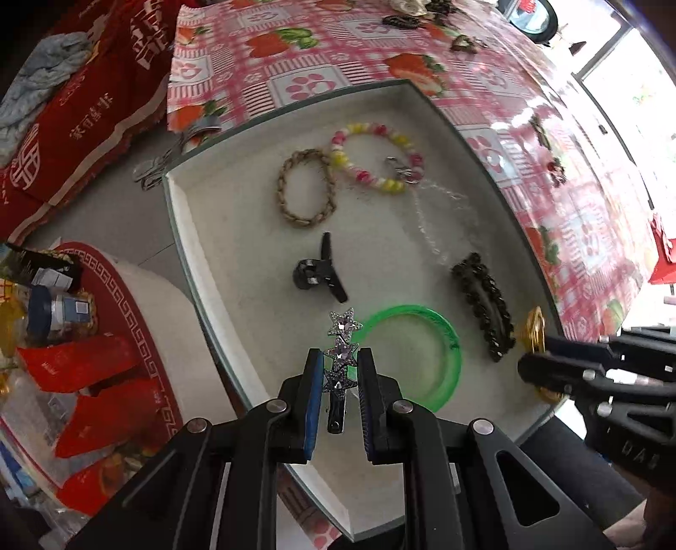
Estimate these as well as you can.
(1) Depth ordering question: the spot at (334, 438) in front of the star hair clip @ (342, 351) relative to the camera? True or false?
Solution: False.
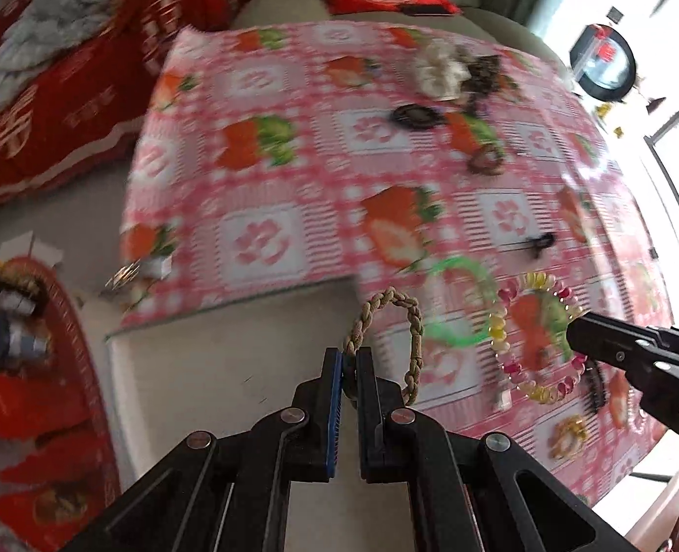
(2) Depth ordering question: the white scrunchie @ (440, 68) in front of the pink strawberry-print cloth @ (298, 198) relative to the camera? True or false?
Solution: False.
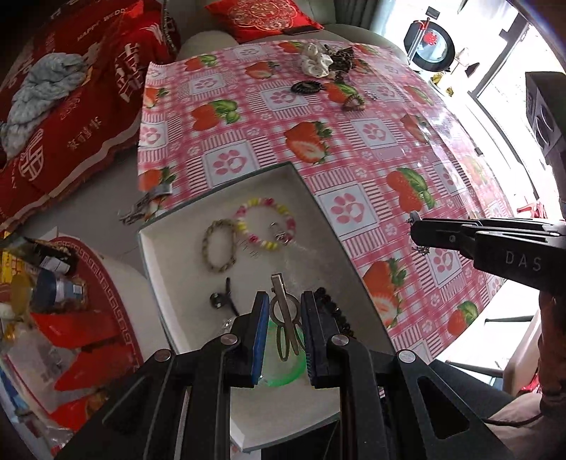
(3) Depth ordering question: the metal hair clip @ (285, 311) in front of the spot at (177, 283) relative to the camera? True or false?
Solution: True.
